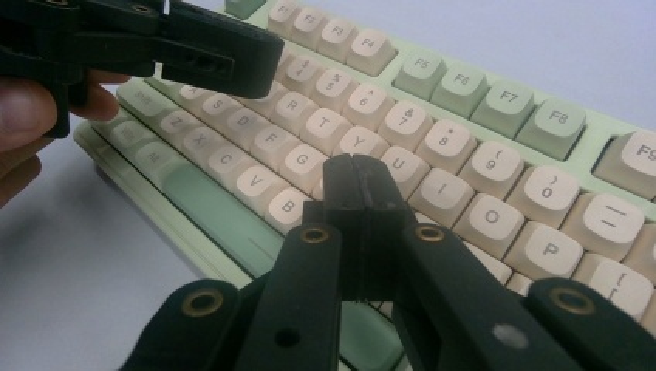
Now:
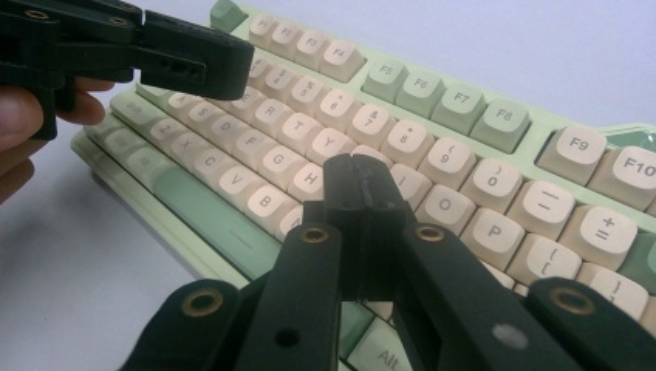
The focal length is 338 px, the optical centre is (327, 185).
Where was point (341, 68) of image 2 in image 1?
[370, 60]
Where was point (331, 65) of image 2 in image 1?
[360, 57]
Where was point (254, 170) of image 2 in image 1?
[274, 171]
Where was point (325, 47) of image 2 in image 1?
[353, 36]
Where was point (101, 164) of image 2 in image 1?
[106, 158]
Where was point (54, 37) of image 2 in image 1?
moved
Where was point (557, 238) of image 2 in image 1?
[622, 260]
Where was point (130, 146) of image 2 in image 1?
[138, 139]
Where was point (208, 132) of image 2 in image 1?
[223, 126]
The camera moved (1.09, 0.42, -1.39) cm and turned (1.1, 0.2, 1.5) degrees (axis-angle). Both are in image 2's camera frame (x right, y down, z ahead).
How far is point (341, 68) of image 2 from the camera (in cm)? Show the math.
Same point in image 1: (370, 60)
Lens distortion: small
Without the rotation = (370, 60) rotated by (-1.1, -0.2, -1.5) degrees = (365, 66)
Shift in x = 365 - 341 = 24 px
Pixels from centre = 365 - 327 = 38 px
Depth = (focal length × move right - pixels from centre × move ahead) / shift = (338 × 1.09 - 38 × (-1.39)) / 24 = (368.42 - (-52.82)) / 24 = 421.24 / 24 = 17.6 cm
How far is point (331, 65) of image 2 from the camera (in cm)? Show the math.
Same point in image 1: (360, 57)
Lens distortion: small
Without the rotation = (360, 57) rotated by (-1.1, -0.2, -1.5) degrees = (355, 64)
Shift in x = 355 - 331 = 24 px
Pixels from centre = 355 - 327 = 28 px
Depth = (focal length × move right - pixels from centre × move ahead) / shift = (338 × 1.09 - 28 × (-1.39)) / 24 = (368.42 - (-38.92)) / 24 = 407.34 / 24 = 17.0 cm
